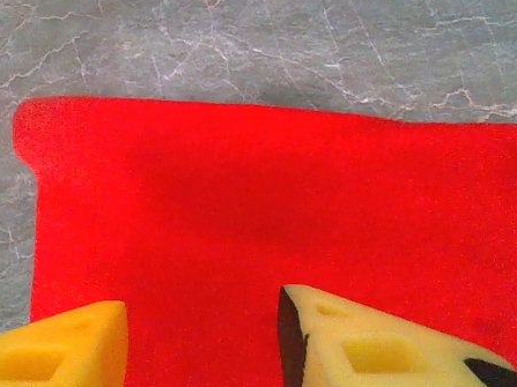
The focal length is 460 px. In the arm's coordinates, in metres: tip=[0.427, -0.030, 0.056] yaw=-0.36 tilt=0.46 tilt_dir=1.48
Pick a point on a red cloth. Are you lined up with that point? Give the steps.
Red cloth: pixel (182, 209)
Going straight down, the gripper lands at: (220, 259)
Offset right in the picture: about -0.011 m
Offset up in the picture: about 0.014 m
Picture right, in the arm's axes = (cos(yaw), sin(yaw)) = (cos(-0.36), sin(-0.36)) = (0.936, -0.352)
Picture up, in the arm's axes = (-sin(yaw), cos(yaw)) = (0.352, 0.936)
Move = offset right * picture right + offset up * picture up = -0.011 * (0.936, -0.352) + 0.014 * (0.352, 0.936) = (-0.005, 0.017) m
Goal = tip + move = (0.427, -0.030) + (-0.005, 0.017) = (0.422, -0.013) m
Distance to move = sqrt((-0.005)^2 + 0.017^2) = 0.018 m
Lined up (within 0.02 m)? 0.018 < 0.02, so yes
